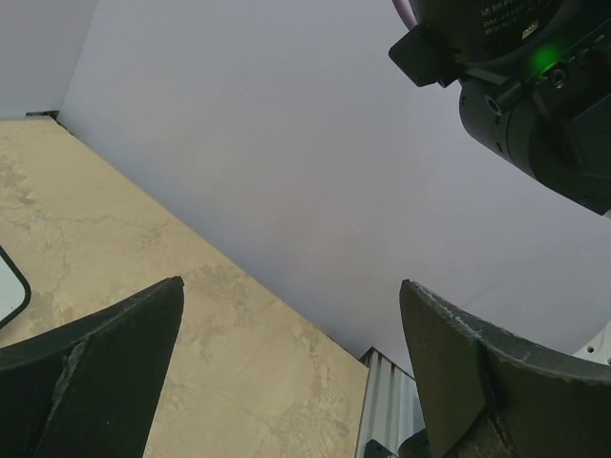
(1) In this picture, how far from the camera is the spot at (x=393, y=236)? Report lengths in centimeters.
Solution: roughly 60.5 cm
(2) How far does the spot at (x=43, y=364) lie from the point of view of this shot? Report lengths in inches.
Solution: roughly 2.7 in
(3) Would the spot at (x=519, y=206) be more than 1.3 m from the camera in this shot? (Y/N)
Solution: N
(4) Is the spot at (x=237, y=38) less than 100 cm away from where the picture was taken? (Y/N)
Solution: Y
